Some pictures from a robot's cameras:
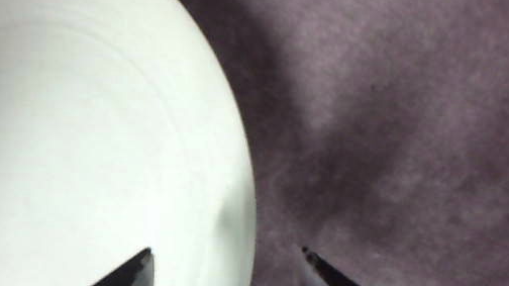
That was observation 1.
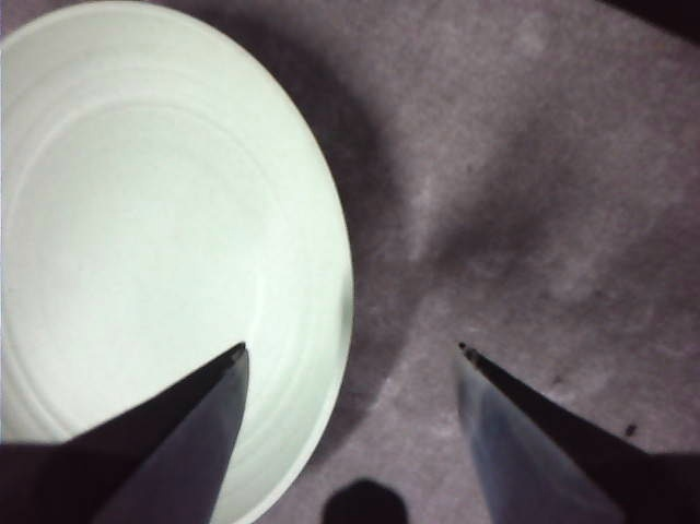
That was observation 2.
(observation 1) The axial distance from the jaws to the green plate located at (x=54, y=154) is 5.6cm.
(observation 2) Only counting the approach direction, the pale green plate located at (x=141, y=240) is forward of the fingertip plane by 7.6cm.
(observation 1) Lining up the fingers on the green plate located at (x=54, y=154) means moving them 7.0cm left and 1.4cm up.
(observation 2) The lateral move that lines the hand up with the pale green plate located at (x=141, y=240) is 8.8cm left.
